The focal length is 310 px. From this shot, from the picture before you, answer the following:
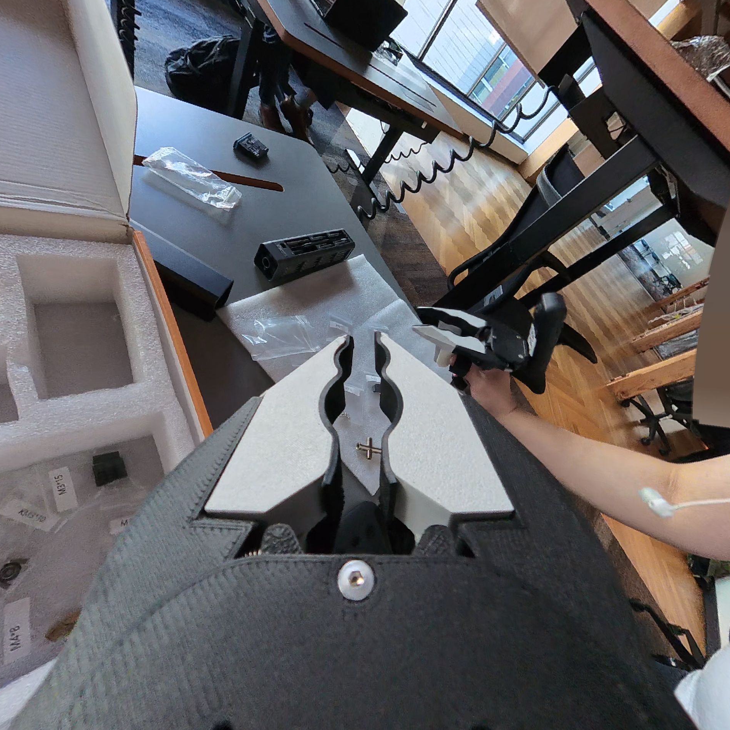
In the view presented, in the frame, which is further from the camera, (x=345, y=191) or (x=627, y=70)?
(x=345, y=191)

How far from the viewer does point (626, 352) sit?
4347mm

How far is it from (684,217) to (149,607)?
1.770 m

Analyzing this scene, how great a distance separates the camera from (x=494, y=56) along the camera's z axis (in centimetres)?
416.0

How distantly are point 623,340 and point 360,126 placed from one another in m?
4.637

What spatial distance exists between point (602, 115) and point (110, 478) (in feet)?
3.888

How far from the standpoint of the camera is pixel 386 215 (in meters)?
2.257

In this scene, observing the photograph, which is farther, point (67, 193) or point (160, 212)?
point (160, 212)

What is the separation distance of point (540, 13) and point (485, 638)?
5.973 meters

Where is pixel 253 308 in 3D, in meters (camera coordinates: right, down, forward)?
(-0.139, -0.070, 0.386)

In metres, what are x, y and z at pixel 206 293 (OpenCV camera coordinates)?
(-0.163, -0.073, 0.317)

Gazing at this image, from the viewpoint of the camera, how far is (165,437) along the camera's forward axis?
223 millimetres

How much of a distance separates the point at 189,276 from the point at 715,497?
604 mm

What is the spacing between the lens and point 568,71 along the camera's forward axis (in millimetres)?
726

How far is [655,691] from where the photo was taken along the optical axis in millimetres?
42

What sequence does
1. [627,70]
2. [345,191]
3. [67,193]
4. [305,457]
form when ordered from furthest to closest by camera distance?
[345,191], [627,70], [67,193], [305,457]

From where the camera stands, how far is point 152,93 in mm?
474

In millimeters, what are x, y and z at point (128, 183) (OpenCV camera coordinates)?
(-188, -143, 245)

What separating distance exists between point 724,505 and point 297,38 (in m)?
1.577

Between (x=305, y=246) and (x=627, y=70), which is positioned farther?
(x=627, y=70)

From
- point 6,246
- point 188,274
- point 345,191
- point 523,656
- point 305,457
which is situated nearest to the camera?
point 523,656

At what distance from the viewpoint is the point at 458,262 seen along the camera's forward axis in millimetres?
2571

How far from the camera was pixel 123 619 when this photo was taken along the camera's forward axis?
4.9 cm
